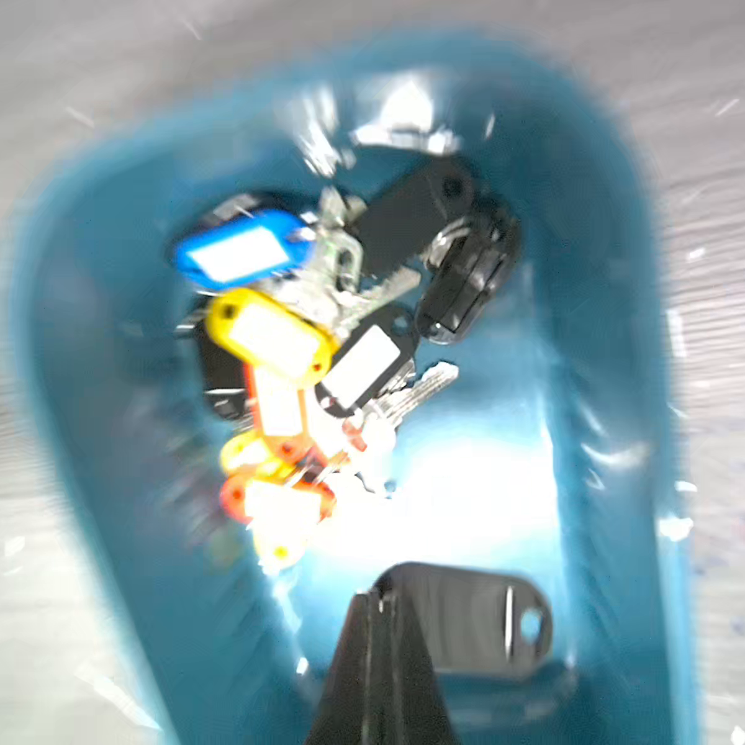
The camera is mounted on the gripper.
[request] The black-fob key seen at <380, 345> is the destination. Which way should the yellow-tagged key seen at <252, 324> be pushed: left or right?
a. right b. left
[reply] a
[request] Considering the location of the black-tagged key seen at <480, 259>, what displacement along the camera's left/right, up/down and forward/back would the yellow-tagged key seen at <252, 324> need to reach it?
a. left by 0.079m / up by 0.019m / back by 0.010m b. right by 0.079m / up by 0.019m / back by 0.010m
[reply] b
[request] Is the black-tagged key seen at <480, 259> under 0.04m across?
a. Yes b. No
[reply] a
